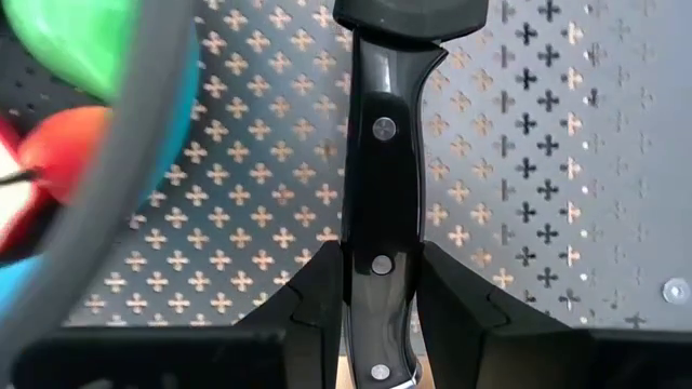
[request] What width must the gripper clear to close on the red fruit at pixel <58, 150>?
[reply] 1.8 cm.
[request] What's the z-distance of the red fruit at pixel <58, 150> from the camera?
A: 22.5 cm
B: 4.8 cm
C: 10.3 cm
D: 2.2 cm
[reply] C
[request] Roughly how long would you say the red fruit at pixel <58, 150> is?
[reply] 2.6 cm.
